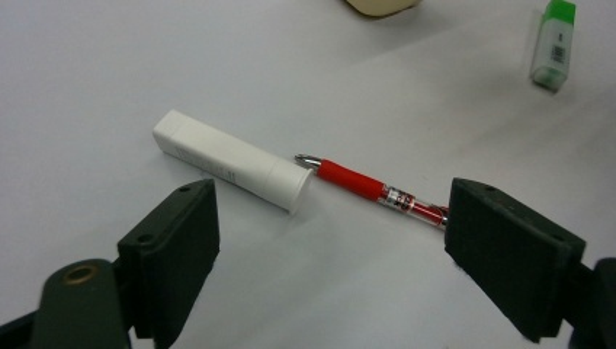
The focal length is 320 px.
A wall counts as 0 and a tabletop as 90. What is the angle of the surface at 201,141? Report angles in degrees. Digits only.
85
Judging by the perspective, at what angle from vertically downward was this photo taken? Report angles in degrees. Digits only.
31
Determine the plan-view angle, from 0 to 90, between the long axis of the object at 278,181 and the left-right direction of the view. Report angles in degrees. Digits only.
26
